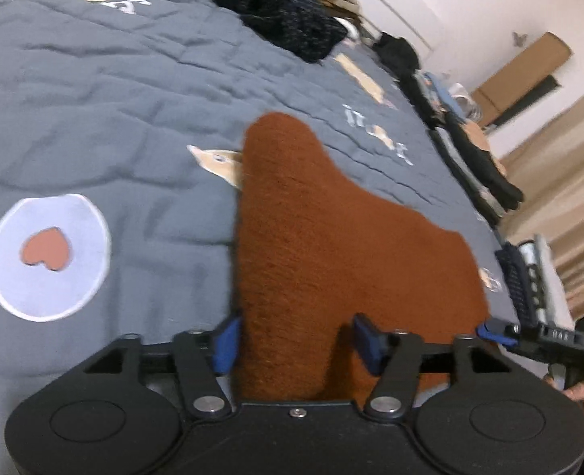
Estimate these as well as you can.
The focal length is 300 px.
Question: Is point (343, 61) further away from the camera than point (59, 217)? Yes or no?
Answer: yes

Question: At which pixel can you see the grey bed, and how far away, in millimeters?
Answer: (108, 120), 168 millimetres

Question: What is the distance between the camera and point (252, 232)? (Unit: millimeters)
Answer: 164

